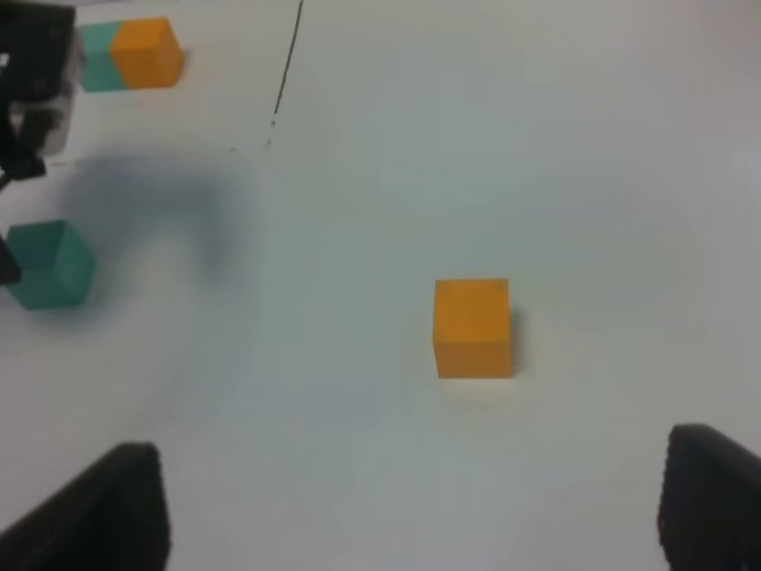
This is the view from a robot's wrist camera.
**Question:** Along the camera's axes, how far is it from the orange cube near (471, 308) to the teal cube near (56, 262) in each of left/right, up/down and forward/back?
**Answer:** Left: 24.8 cm, then up: 2.7 cm, then forward: 6.1 cm.

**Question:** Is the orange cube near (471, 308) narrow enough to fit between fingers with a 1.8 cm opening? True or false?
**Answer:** False.

